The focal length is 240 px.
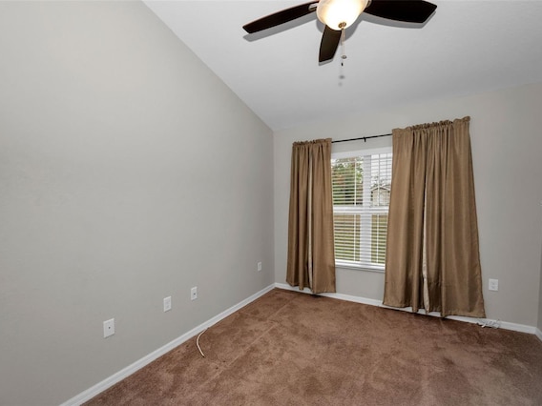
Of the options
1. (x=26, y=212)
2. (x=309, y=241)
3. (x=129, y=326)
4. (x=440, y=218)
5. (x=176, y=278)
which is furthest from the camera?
(x=309, y=241)

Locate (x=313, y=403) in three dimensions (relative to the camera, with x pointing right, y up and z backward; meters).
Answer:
(0.27, -1.27, -1.53)

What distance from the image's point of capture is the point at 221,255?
2.70 m

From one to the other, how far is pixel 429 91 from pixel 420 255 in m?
1.76

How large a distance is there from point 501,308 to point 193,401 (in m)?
2.95

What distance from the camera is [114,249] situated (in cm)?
173

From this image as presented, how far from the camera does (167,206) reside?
2100mm

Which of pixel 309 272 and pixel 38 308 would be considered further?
pixel 309 272

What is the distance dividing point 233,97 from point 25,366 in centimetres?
282

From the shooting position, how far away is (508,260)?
2.41 metres

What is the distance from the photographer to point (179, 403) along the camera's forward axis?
1523 millimetres

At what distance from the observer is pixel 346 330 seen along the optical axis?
7.96 ft

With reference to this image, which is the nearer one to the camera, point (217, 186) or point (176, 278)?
point (176, 278)

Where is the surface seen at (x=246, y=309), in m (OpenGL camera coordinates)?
(-0.30, -1.29, -2.92)

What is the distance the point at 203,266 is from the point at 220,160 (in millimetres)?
1153

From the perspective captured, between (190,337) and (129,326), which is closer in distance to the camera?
(129,326)

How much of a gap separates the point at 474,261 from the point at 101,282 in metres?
3.34

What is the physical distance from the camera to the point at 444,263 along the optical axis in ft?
8.29

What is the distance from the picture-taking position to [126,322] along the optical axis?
180 cm

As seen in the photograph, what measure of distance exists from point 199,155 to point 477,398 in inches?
111

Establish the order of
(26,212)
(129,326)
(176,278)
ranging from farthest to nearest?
1. (176,278)
2. (129,326)
3. (26,212)

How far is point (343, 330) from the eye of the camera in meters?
2.43

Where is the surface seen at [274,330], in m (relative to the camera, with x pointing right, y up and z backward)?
(0.03, -1.28, -2.43)
